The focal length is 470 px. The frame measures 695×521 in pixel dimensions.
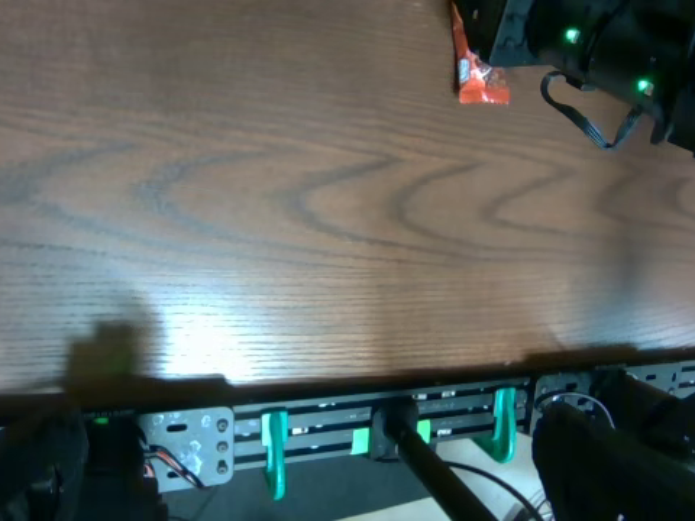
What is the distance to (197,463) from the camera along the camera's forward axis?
1.206ft

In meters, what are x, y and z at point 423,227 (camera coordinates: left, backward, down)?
(-0.068, -0.435, -0.030)

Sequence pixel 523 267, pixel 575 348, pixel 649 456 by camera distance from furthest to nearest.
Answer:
pixel 575 348 > pixel 523 267 > pixel 649 456

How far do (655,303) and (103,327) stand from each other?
0.58m

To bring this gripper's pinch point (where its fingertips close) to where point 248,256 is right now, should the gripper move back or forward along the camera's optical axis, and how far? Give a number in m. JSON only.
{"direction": "forward", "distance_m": 0.287}

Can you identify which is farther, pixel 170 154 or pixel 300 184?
pixel 300 184

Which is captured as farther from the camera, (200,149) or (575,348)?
(575,348)

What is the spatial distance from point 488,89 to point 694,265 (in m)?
0.35

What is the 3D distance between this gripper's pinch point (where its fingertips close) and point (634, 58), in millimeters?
280

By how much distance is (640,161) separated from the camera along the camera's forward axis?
0.51 meters

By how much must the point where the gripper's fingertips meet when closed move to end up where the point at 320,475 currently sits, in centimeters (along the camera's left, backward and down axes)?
(1.7, -33.8, 16.5)

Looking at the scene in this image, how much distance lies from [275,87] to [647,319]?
486 mm

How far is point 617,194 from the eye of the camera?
1.674 feet

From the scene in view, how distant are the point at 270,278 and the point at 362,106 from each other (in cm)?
16.3

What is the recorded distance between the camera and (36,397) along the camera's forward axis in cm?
34.1

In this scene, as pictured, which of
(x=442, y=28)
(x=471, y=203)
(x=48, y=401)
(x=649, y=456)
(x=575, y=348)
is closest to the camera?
(x=649, y=456)

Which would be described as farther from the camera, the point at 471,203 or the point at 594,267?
the point at 594,267

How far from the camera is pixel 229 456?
0.38 meters

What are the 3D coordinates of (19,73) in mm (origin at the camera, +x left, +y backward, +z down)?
(225, -302, -129)

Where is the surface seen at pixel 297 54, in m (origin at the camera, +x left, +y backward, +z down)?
(0.040, -0.368, -0.163)

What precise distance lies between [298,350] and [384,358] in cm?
8.4

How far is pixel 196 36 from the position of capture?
33.9 centimetres

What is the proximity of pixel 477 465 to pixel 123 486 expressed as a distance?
0.35 m

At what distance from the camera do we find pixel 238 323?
388mm

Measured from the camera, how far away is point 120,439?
0.34m

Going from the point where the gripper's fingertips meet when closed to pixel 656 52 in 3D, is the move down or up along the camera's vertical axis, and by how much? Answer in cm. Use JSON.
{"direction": "up", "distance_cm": 14.3}

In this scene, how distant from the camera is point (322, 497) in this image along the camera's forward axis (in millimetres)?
437
